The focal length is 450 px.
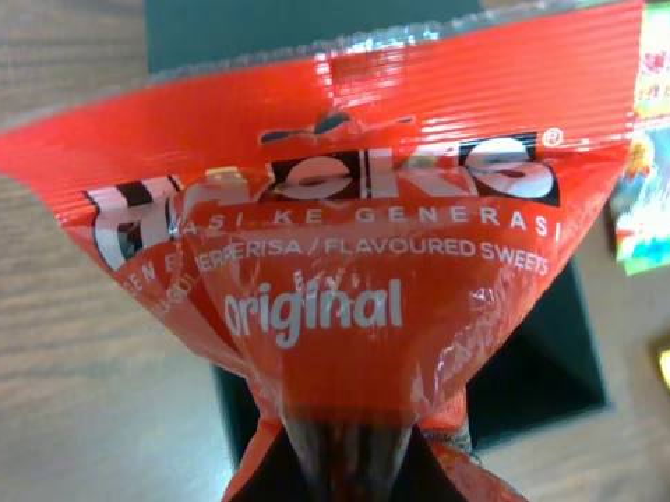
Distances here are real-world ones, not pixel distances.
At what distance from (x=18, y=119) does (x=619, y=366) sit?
436 mm

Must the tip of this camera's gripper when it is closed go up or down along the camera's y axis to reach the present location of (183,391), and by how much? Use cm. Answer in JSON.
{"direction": "down", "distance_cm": 5.2}

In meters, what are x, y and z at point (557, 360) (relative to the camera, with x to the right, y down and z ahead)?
(0.132, 0.065, 0.265)

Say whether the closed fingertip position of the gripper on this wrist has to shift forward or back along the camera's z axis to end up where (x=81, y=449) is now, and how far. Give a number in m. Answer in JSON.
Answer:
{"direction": "forward", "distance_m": 0.173}

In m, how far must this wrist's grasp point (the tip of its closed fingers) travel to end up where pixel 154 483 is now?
0.23

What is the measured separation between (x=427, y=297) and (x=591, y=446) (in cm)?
31.7

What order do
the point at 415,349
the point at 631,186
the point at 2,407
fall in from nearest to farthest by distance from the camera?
1. the point at 415,349
2. the point at 2,407
3. the point at 631,186

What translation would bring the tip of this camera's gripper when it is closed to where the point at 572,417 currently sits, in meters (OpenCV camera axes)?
(0.123, 0.053, 0.137)

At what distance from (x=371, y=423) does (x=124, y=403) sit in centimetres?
25.3

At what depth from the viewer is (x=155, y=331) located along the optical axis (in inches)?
11.03

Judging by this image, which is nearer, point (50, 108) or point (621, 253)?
point (50, 108)

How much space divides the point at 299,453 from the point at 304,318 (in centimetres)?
2.1

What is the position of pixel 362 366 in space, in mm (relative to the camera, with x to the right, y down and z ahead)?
(4, 18, 71)

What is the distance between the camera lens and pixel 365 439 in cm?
6.7

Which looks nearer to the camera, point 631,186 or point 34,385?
point 34,385

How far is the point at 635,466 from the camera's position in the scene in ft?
1.04

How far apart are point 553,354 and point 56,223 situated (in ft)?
1.02

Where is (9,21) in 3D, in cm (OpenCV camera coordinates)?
(-20.3, -14.3, 28.5)

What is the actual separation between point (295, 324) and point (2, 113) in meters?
0.30

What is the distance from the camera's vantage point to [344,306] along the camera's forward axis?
0.08 meters

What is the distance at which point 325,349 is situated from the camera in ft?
0.24

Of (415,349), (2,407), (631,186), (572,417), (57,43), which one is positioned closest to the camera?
(415,349)

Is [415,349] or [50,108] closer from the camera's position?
[415,349]

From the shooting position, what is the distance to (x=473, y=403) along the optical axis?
278 mm

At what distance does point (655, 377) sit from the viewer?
32.6 centimetres

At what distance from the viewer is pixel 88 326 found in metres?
0.28

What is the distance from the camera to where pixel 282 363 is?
74mm
